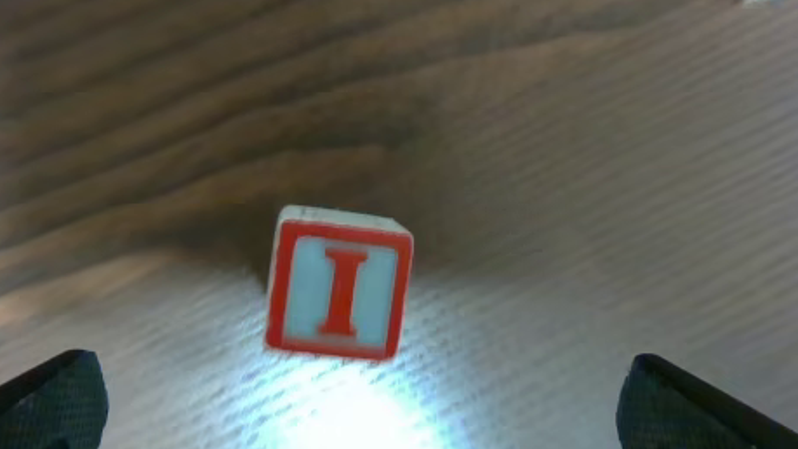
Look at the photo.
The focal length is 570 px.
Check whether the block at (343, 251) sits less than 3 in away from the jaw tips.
yes
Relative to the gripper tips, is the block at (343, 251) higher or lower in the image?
higher
